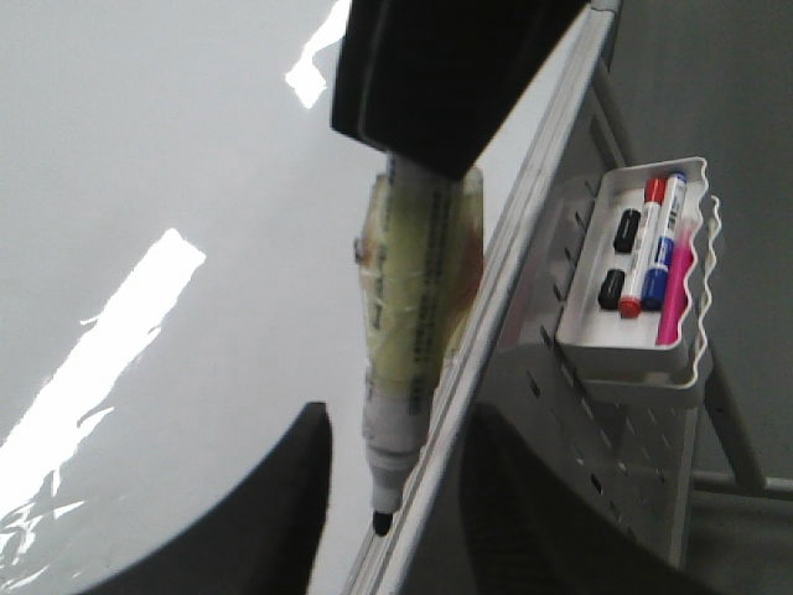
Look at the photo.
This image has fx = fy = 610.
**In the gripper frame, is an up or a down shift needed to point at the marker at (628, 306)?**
down

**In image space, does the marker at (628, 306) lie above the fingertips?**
yes

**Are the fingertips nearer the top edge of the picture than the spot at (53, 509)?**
yes

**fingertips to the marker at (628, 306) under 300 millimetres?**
no

